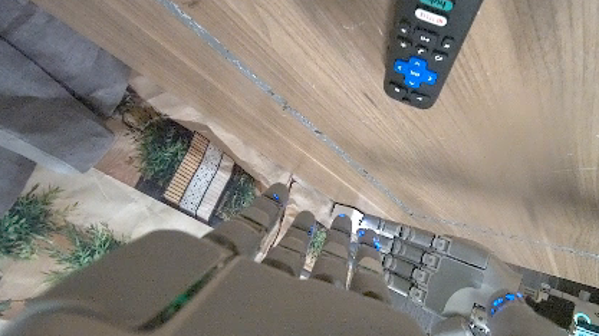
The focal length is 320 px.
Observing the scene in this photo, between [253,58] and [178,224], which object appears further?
[178,224]

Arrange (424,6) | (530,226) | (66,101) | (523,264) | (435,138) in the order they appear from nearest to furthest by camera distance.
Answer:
1. (424,6)
2. (435,138)
3. (530,226)
4. (66,101)
5. (523,264)

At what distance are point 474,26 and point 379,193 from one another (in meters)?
0.417

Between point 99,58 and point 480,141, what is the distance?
52.5cm

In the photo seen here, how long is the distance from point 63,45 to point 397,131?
462mm

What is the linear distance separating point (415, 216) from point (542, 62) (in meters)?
0.471

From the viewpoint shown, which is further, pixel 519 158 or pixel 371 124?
pixel 371 124

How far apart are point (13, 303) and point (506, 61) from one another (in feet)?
1.988

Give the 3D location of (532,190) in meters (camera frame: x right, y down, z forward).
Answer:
(0.247, 0.021, 0.304)

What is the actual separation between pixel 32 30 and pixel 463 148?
54.7 cm

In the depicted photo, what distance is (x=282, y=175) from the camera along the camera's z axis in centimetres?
74.6

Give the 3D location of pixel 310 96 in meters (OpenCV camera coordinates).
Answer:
(0.015, -0.069, 0.354)

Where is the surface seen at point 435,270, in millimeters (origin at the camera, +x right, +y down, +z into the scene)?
(169, 117, 367)

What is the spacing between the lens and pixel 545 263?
509mm

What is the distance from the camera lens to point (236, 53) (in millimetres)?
348

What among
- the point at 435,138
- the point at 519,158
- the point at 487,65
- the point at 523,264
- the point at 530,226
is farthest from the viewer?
the point at 523,264

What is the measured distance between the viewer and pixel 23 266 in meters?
0.469

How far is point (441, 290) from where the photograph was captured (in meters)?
0.356

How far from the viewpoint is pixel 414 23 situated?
17.1 centimetres

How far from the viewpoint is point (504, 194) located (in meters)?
0.342

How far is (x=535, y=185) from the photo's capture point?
29.3cm

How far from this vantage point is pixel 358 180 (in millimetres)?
560
